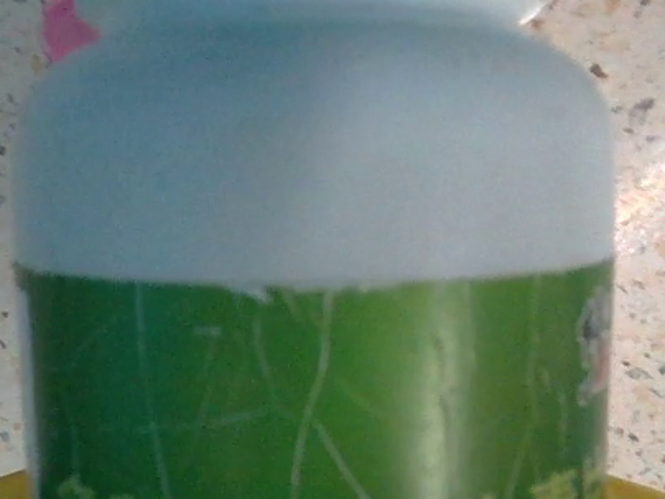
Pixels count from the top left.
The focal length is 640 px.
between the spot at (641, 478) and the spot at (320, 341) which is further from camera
The spot at (641, 478), it's more distant.
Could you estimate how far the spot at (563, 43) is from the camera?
Looks like 12.0 centimeters.
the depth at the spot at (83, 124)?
Around 4.6 centimeters.
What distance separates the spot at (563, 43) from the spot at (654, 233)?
Somewhere around 4.4 centimeters.
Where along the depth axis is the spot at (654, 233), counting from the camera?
About 13.4 centimeters.
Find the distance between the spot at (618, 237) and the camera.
13.5 centimeters.
